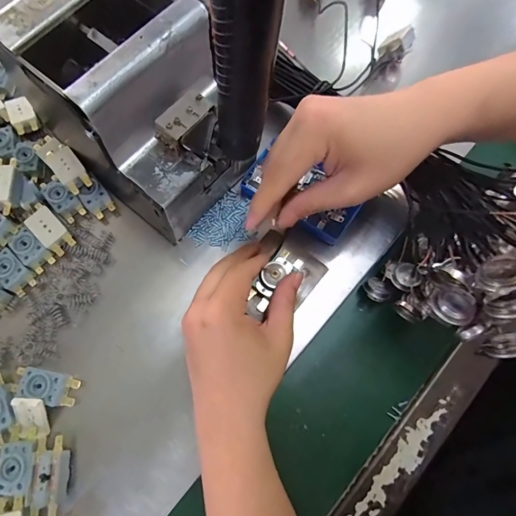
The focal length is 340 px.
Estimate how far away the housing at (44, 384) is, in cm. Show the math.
Endpoints: (16, 372), (80, 386)
Real span ≈ 5.7 cm
Apparent span = √((80 − 16)² + (386 − 372)²) = 66 px
Depth = focal length × real span ÷ apparent span = 340 × 5.7 ÷ 66 = 29.4 cm
